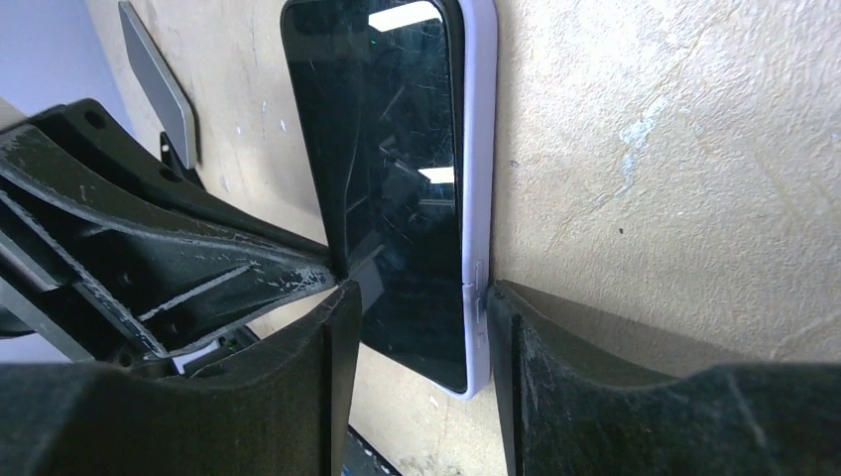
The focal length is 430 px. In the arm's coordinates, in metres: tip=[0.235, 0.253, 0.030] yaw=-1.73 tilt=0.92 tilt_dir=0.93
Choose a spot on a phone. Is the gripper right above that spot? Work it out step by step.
Phone: at (393, 59)
Going straight down, the gripper lands at: (434, 283)
Gap right in the picture ≈ -0.014 m
Gap up in the picture ≈ 0.073 m
Picture right, in the arm's axes = (cos(yaw), sin(yaw)) = (cos(-1.73), sin(-1.73)) = (-0.159, -0.987)
Picture up, in the arm's axes = (-sin(yaw), cos(yaw)) = (0.987, -0.159)
Move = gap right · picture right + gap up · picture up = -0.014 · (-0.159, -0.987) + 0.073 · (0.987, -0.159) = (0.074, 0.002) m
New position = tip + move = (0.235, 0.253) + (0.074, 0.002) = (0.309, 0.255) m
Distance to move = √(0.074² + 0.002²) = 0.074 m
Lined up (within 0.02 m)? 0.074 ≥ 0.02, so no
